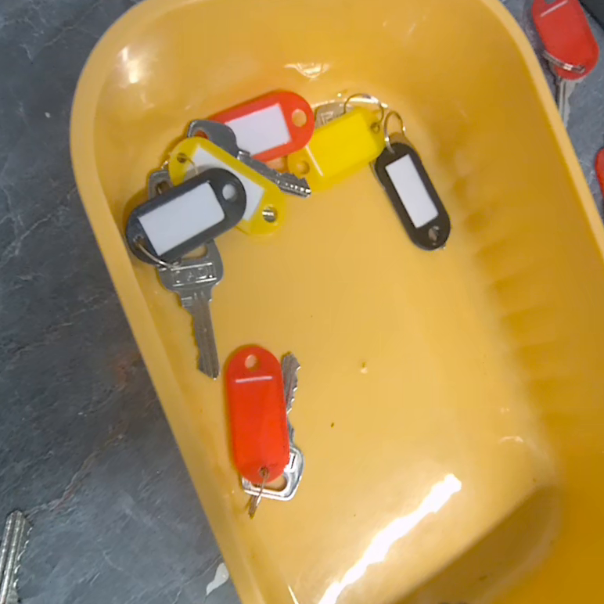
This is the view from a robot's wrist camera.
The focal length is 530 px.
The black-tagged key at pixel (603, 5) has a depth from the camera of 29.8 centimeters.
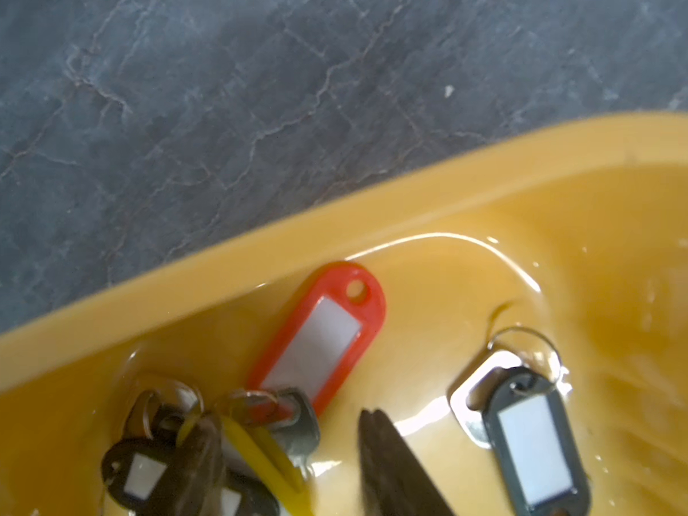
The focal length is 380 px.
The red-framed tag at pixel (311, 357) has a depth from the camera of 10.5 centimeters.
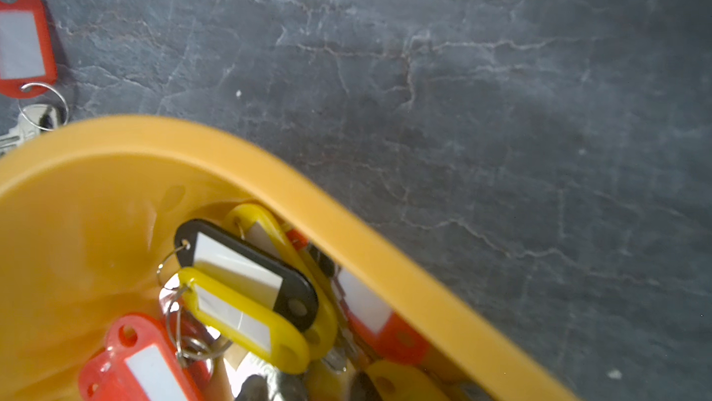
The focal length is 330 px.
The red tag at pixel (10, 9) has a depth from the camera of 13.3 centimeters.
